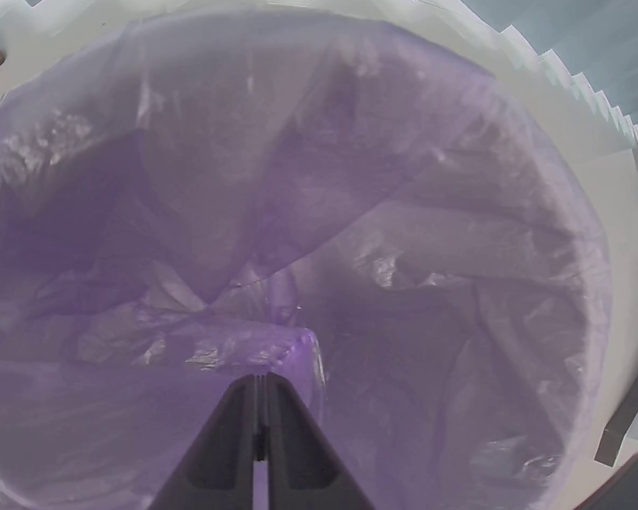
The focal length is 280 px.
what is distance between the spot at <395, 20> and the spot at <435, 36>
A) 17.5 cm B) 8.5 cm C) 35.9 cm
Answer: B
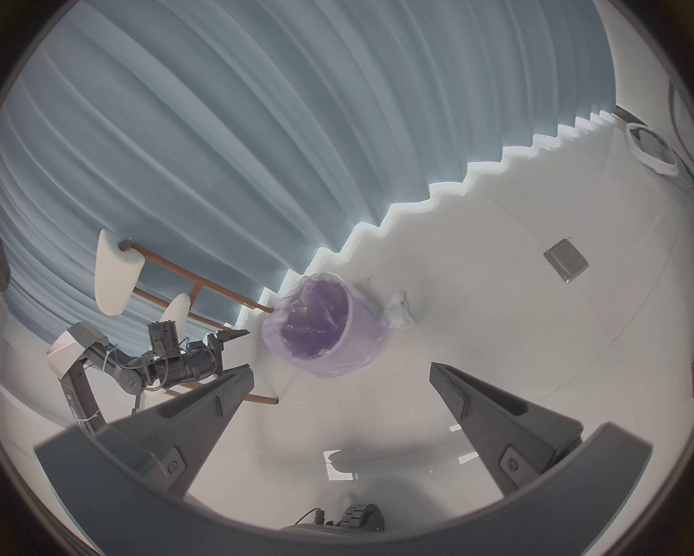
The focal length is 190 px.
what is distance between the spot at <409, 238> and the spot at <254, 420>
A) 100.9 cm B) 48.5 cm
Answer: A
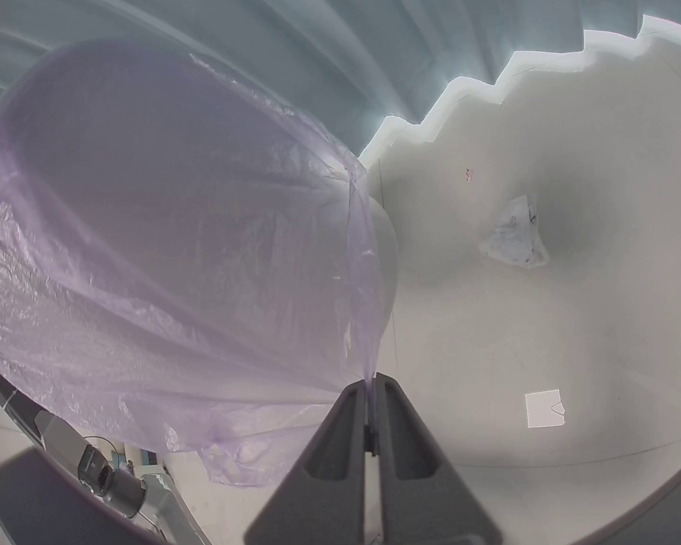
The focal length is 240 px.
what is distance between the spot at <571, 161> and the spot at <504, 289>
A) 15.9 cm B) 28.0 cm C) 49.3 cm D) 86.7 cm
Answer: B
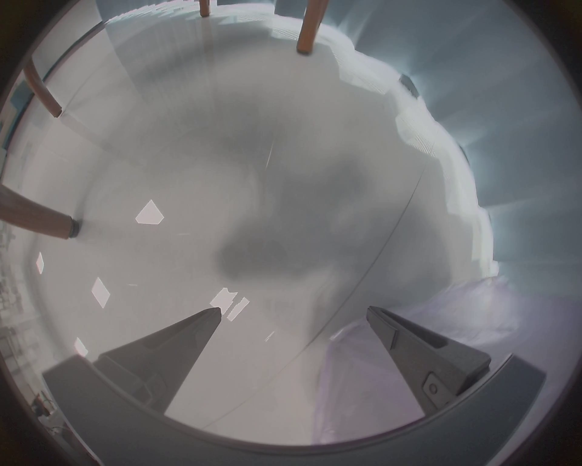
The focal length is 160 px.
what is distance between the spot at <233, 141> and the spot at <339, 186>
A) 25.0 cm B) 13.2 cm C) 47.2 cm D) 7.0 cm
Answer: B
